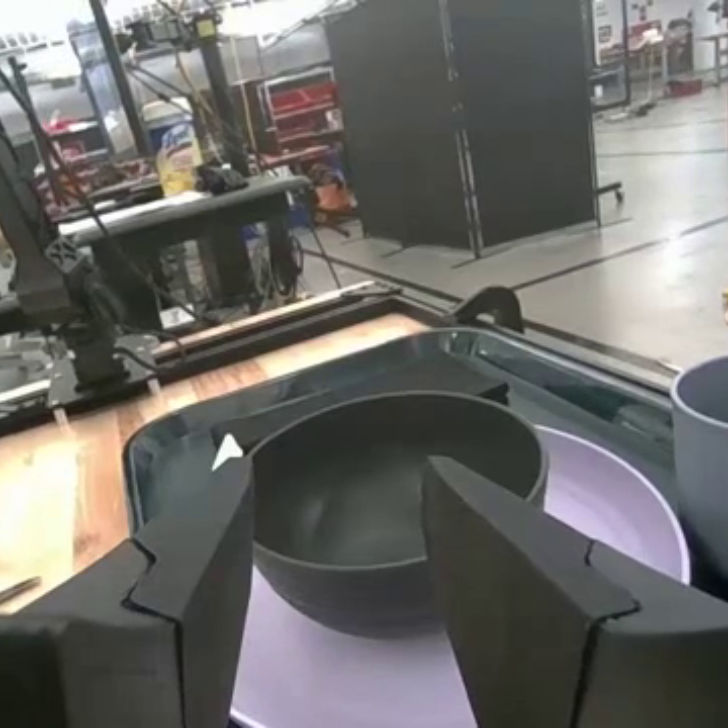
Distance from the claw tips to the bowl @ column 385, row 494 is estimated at 11 inches.
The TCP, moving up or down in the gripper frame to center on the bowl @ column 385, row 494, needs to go 6 inches down.
